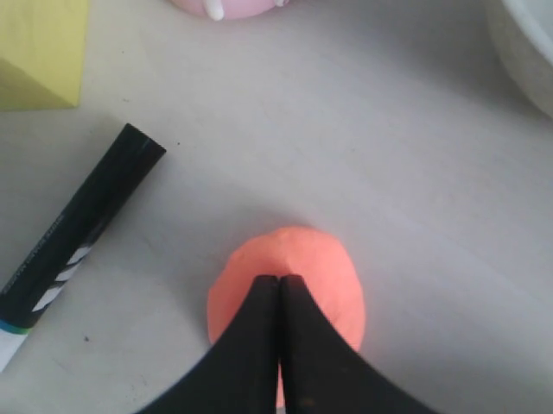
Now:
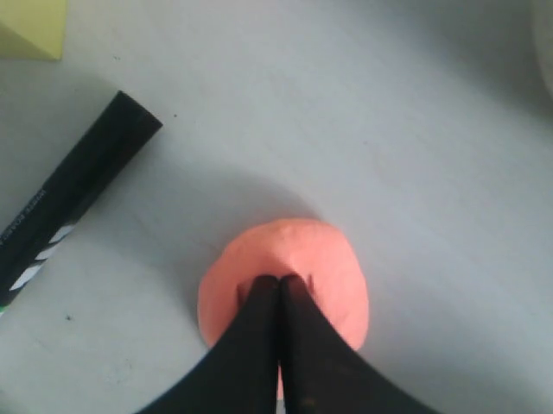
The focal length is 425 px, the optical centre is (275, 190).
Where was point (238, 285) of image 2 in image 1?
[241, 291]
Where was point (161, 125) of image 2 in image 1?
[165, 151]
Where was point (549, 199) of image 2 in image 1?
[533, 189]
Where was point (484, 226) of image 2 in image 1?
[473, 220]
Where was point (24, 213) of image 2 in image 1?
[45, 238]
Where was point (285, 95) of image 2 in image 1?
[275, 117]
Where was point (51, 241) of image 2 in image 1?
[69, 262]
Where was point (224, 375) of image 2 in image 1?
on the gripper
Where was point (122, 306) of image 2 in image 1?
[135, 324]
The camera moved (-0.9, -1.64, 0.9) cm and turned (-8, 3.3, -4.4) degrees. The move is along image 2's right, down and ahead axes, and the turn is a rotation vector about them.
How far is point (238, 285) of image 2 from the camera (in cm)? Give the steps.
Same point in image 1: (241, 291)
Lens distortion: small
Without the rotation = (241, 291) rotated by (8, -3.3, 4.4) degrees = (212, 227)
Shift in y = 227 - 285 = -58 px
Pixels from centre = 227 - 190 = 37 px
Depth = (focal length * move down - pixels from centre * move ahead) / shift = (425 * (-1.64) - 37 * 0.9) / (-58) = (-697 - 33.3) / (-58) = -730.3 / (-58) = 12.6 cm
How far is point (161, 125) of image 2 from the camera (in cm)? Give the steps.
Same point in image 1: (165, 151)
Lens distortion: small
Without the rotation = (165, 151) rotated by (8, -3.3, 4.4) degrees = (141, 79)
Shift in y = 79 - 125 = -46 px
Pixels from centre = 79 - 190 = -111 px
Depth = (focal length * move down - pixels from centre * move ahead) / shift = (425 * (-1.64) - (-111) * 0.9) / (-46) = (-697 - (-99.9)) / (-46) = -597.1 / (-46) = 13.0 cm
